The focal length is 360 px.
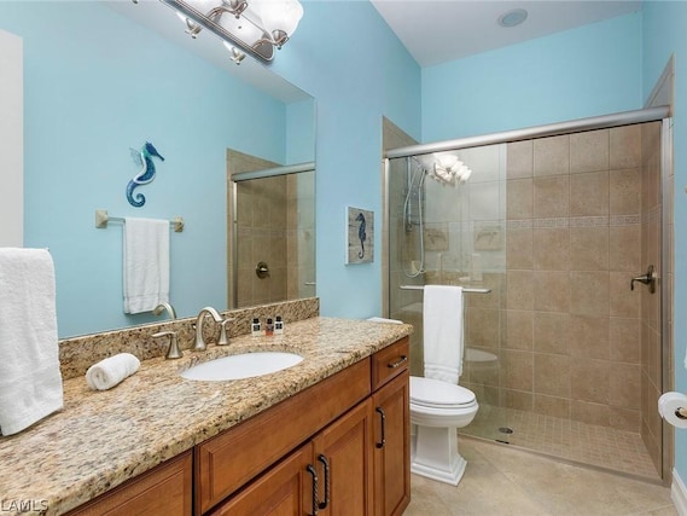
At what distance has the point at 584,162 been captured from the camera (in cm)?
259

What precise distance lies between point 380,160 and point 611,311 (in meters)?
1.93

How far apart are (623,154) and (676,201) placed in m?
0.93

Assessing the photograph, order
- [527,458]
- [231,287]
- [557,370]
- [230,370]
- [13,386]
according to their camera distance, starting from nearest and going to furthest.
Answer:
[13,386], [230,370], [231,287], [527,458], [557,370]

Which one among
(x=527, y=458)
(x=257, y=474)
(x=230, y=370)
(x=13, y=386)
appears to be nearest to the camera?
(x=13, y=386)

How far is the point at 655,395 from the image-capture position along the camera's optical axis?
206cm

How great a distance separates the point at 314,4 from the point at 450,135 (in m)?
1.63

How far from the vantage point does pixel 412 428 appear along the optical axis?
2.27 metres

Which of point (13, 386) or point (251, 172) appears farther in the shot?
point (251, 172)

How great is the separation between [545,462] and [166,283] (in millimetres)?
2263

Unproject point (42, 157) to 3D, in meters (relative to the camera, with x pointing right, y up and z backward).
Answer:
(-0.73, 0.24, -0.89)

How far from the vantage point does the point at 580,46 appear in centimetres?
261

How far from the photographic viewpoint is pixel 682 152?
1.66 meters

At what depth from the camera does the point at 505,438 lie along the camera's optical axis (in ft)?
7.64

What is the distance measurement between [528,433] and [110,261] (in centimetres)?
263

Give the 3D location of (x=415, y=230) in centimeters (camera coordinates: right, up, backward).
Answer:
(52, 20, -259)

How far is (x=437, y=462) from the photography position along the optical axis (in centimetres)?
198

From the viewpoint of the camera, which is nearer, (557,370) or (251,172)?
(251,172)

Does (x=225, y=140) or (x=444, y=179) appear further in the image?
(x=444, y=179)

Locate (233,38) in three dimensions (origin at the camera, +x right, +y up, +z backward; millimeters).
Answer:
(-416, 833, -1386)

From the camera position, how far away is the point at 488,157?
2308 mm

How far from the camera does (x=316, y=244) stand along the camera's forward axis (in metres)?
1.88

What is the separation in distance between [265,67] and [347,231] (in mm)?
903
